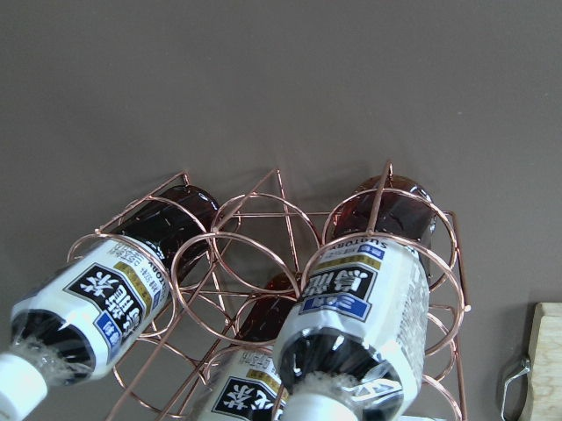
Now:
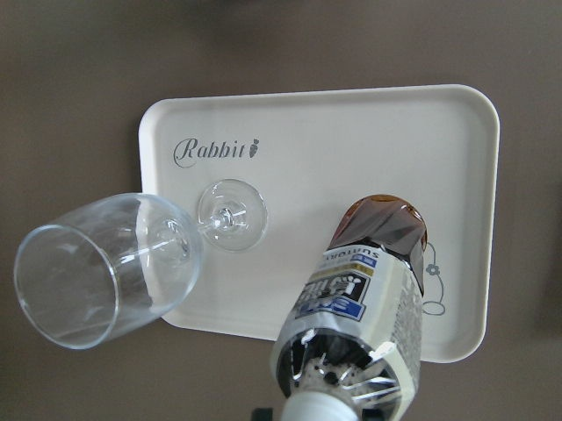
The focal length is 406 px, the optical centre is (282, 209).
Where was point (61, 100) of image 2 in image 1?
out of view
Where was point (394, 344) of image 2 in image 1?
moved
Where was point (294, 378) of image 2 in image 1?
moved
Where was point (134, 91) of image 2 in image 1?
out of view
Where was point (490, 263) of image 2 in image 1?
out of view
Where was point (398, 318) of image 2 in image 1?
moved
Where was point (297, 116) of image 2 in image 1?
out of view
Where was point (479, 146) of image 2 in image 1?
out of view
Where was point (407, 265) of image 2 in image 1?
moved
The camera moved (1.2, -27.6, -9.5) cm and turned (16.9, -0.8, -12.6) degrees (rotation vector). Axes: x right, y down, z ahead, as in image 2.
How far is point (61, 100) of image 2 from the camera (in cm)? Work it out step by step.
Match in image 1: out of view, so can't triangulate
Depth ≈ 41.8 cm
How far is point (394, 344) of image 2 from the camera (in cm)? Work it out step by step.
Match in image 1: it moved, so can't triangulate
Depth ≈ 17.2 cm
